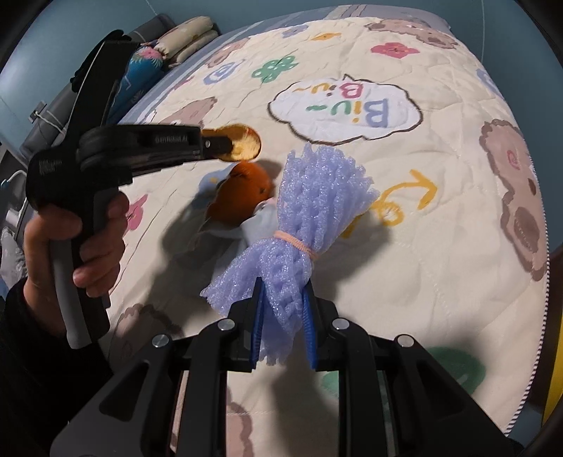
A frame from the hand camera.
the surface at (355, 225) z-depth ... 150 mm
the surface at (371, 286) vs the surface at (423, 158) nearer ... the surface at (371, 286)
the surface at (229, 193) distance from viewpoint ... 182 mm
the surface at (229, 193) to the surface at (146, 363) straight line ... 152 mm
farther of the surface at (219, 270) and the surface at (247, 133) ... the surface at (247, 133)
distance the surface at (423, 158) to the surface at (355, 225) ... 91 mm
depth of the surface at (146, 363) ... 51 mm
